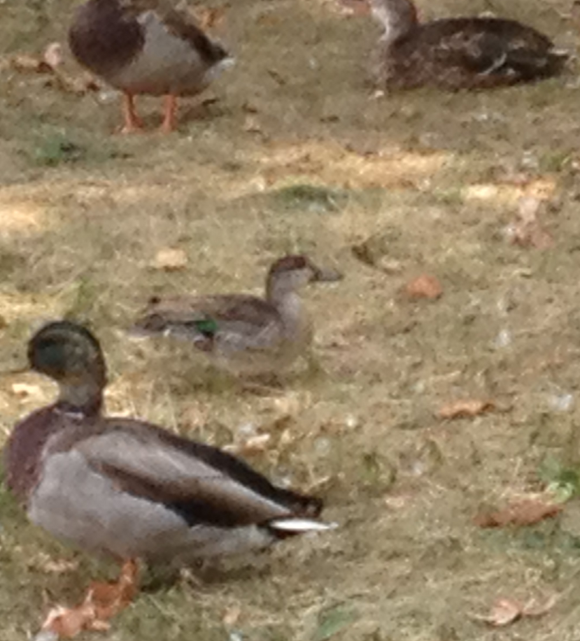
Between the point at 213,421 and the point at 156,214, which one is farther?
the point at 156,214

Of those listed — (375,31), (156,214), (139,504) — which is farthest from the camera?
(375,31)

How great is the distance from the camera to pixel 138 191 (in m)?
7.91

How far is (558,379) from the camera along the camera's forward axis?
6.12 meters

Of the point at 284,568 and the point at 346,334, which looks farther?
the point at 346,334

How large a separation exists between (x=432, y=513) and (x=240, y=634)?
0.78 meters

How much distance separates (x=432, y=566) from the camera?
5.00 meters

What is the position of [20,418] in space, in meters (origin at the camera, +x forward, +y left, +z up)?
(5.84, 0.76, -0.28)

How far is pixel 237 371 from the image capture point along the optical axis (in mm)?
6109

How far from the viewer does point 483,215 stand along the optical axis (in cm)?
759

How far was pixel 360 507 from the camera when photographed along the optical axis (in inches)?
210

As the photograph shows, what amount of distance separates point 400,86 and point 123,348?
3342 mm

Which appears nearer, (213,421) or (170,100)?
(213,421)

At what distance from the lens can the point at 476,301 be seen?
22.2 feet

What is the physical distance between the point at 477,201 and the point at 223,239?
3.34ft

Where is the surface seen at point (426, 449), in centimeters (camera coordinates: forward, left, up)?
(565, -37, -35)

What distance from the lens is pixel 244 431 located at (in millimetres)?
5775

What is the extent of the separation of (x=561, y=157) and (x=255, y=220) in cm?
140

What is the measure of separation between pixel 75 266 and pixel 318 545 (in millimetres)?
2291

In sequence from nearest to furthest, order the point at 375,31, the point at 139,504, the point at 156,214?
the point at 139,504 → the point at 156,214 → the point at 375,31

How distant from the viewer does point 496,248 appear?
728 centimetres

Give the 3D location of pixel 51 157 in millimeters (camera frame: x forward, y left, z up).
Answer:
(8361, 961, 659)

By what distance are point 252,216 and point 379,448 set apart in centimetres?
209
